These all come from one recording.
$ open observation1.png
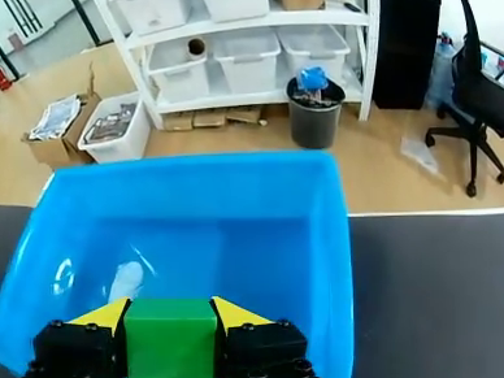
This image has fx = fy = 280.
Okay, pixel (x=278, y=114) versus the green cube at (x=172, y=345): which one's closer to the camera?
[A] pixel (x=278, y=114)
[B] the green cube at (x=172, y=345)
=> [B] the green cube at (x=172, y=345)
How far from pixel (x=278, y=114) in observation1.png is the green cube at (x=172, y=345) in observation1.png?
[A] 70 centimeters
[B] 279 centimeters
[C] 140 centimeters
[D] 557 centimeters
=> [C] 140 centimeters
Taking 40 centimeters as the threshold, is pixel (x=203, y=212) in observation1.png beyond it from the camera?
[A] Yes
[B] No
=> [B] No
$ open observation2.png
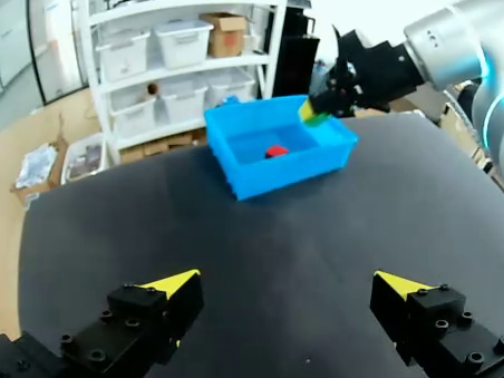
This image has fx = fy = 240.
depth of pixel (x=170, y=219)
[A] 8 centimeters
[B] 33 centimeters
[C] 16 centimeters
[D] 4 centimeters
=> [B] 33 centimeters
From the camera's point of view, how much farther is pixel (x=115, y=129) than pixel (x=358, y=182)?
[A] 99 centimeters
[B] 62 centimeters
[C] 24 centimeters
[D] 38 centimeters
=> [A] 99 centimeters
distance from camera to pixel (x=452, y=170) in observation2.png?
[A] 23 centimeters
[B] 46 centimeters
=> [B] 46 centimeters
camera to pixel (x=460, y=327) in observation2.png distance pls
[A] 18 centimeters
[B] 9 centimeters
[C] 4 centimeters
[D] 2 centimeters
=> [C] 4 centimeters
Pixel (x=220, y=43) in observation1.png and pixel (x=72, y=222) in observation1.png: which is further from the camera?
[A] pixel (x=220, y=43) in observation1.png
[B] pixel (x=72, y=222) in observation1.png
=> [A] pixel (x=220, y=43) in observation1.png
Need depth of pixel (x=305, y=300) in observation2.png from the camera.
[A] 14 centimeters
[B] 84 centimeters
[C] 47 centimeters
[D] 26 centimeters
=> [D] 26 centimeters
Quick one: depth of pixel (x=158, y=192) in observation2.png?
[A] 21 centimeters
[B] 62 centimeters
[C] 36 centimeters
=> [C] 36 centimeters
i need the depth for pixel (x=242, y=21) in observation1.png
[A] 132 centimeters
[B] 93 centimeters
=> [B] 93 centimeters
